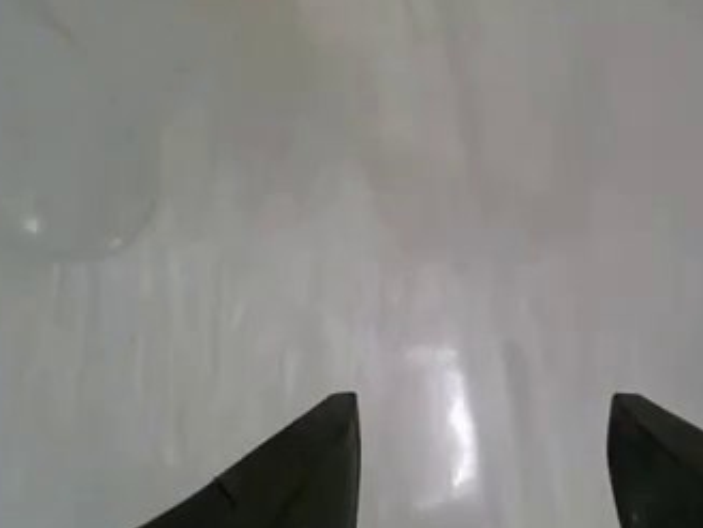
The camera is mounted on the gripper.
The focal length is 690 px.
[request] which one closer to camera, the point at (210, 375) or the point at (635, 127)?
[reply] point at (210, 375)
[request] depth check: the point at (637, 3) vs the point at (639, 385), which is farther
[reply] point at (637, 3)
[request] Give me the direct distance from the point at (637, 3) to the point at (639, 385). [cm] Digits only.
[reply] 18.8
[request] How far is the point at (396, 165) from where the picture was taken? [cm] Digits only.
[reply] 29.2
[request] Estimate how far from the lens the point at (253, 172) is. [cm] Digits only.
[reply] 28.8
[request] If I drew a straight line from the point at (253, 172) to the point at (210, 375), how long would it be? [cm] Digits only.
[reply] 8.5
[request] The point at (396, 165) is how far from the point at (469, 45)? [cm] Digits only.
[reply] 7.1
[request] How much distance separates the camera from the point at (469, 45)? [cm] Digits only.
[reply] 31.5
